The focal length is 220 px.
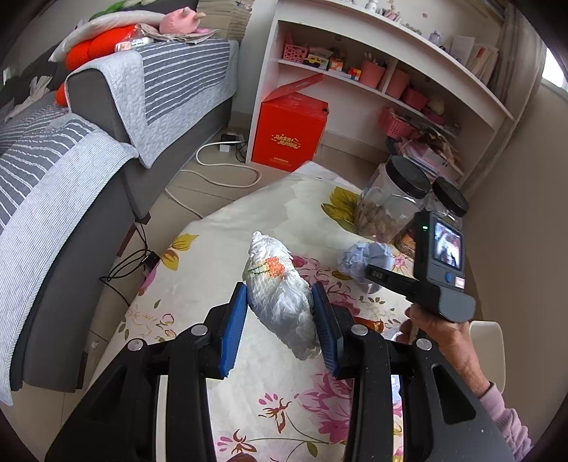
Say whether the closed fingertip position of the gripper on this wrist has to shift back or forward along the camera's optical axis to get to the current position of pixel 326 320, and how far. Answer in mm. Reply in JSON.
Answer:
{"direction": "back", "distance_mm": 48}

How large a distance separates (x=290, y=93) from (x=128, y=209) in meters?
0.86

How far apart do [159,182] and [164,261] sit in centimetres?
45.0

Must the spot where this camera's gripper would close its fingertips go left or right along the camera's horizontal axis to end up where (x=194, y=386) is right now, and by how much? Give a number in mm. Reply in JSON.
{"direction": "left", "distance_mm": 24}

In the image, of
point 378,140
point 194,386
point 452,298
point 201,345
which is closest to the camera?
point 194,386

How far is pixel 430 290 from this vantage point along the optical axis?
0.536 feet

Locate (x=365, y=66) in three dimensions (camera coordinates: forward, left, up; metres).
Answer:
(0.704, -0.385, 0.752)

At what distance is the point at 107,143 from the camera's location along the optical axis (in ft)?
1.00

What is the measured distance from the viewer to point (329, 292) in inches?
13.04

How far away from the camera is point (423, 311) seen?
0.555 ft

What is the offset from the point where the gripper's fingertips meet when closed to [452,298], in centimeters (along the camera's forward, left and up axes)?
(1.9, -16.0, -2.4)

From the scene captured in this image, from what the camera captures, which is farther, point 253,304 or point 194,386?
point 253,304

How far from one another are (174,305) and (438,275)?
32.1 cm

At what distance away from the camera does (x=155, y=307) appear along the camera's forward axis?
0.841 feet

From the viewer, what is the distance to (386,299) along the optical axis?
1.127 ft

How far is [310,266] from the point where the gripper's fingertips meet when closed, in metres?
0.23

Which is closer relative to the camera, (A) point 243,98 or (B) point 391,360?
(B) point 391,360

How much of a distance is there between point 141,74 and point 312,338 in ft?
1.90

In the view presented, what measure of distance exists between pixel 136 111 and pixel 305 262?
0.51 m

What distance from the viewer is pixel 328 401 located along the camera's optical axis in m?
0.23

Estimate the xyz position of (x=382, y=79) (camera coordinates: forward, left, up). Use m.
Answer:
(0.715, -0.463, 0.698)

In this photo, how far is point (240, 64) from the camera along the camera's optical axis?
84.7 cm

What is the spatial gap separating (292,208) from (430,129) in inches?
32.56

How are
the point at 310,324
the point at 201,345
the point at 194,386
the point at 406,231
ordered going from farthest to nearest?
1. the point at 406,231
2. the point at 310,324
3. the point at 201,345
4. the point at 194,386

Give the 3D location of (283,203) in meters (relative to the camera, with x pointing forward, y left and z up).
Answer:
(0.437, -0.008, 0.063)

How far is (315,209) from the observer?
1.439 feet

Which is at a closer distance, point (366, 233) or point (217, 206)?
point (366, 233)
